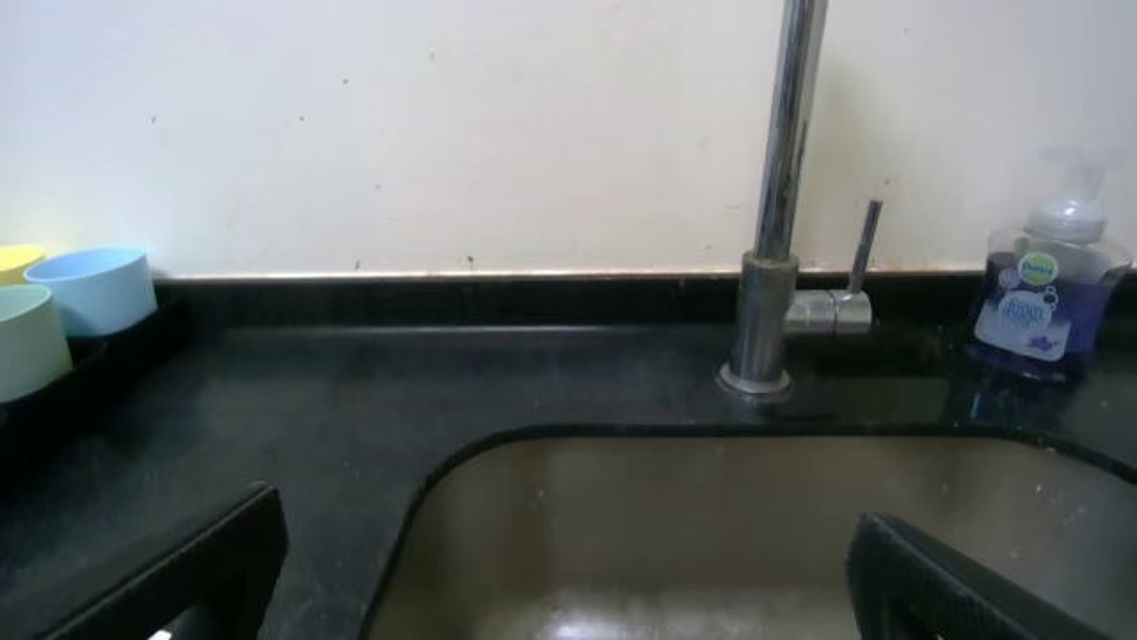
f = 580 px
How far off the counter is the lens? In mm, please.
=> about 243 millimeters
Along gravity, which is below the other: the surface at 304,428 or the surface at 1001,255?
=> the surface at 304,428
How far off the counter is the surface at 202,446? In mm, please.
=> about 0 millimeters
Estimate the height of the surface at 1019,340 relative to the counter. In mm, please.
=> about 20 millimeters
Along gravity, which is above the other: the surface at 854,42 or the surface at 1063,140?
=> the surface at 854,42
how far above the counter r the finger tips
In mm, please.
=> about 172 millimeters
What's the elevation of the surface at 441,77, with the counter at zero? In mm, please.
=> about 218 millimeters
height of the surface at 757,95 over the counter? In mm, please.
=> about 198 millimeters
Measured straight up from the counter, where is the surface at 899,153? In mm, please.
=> about 149 millimeters
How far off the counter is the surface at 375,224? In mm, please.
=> about 96 millimeters
